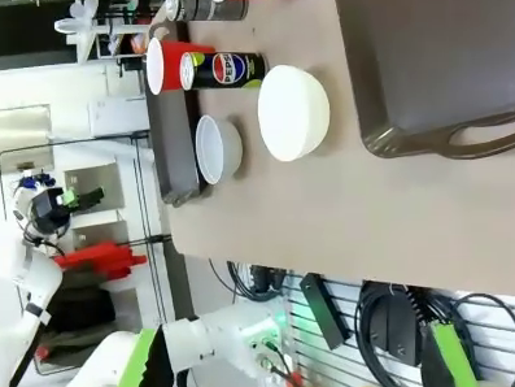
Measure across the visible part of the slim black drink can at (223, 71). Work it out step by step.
True size ≈ 4.8 cm
Edge pixels: (223, 52), (224, 87)
Size in pixels = √((224 − 223)² + (87 − 52)²) = 35 px
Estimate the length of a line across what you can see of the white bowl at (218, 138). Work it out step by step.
True size ≈ 9.5 cm
Edge pixels: (217, 120), (221, 181)
Size in pixels = √((221 − 217)² + (181 − 120)²) = 61 px
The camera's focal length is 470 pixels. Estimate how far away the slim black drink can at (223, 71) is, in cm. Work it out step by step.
Depth = focal length × true size / size in pixels = 470 × 4.8 / 35 = 64.5 cm
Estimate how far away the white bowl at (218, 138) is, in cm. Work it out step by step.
Depth = focal length × true size / size in pixels = 470 × 9.5 / 61 = 73.2 cm
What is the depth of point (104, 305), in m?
3.679
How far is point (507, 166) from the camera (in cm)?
35.3
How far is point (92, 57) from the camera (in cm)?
316.3
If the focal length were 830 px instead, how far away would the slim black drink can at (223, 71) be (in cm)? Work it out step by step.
Depth = focal length × true size / size in pixels = 830 × 4.8 / 35 = 113.8 cm
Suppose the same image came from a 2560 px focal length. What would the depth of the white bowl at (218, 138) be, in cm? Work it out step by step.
Depth = focal length × true size / size in pixels = 2560 × 9.5 / 61 = 398.7 cm
